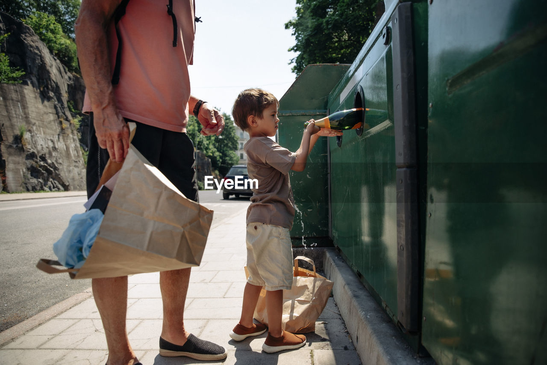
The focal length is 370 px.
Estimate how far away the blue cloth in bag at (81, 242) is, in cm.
121.1
